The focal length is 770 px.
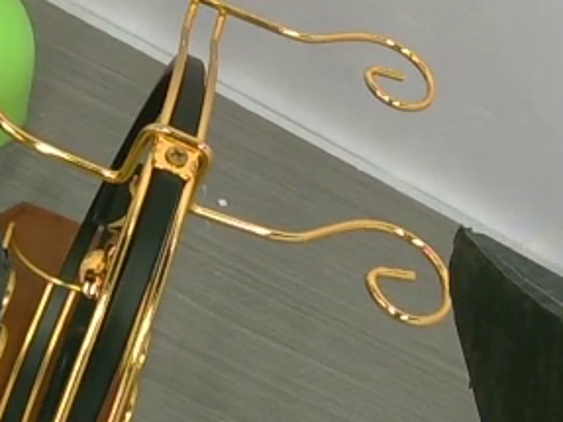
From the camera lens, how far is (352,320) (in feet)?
2.054

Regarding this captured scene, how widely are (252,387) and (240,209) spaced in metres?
0.147

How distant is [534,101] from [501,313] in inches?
21.82

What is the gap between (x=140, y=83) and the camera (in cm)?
65.0

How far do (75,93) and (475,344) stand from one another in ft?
1.749

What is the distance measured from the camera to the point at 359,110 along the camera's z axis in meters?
0.695

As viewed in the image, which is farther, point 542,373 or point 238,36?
point 238,36

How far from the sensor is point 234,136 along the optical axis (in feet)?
2.186

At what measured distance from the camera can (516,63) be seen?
0.617 metres

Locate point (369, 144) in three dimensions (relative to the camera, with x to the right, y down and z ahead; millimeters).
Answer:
(81, -63, 719)

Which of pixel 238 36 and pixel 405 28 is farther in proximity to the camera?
pixel 238 36

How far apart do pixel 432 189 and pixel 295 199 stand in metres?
0.151

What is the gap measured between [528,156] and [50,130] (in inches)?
16.07

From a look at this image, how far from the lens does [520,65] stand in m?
0.617

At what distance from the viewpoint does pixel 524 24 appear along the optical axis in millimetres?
588

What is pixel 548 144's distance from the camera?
67.1cm

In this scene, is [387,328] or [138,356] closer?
[138,356]

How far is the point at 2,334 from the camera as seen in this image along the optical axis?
476mm

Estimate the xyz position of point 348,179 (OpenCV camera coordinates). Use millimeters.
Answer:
(59, -29, 700)

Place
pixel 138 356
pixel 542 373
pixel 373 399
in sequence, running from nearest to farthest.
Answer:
pixel 542 373 → pixel 138 356 → pixel 373 399

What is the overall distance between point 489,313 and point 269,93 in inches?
23.05

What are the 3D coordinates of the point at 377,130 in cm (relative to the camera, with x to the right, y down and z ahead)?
(8.7, -7.4, 70.6)

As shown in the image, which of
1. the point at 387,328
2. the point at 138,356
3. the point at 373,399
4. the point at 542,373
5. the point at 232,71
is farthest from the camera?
the point at 232,71
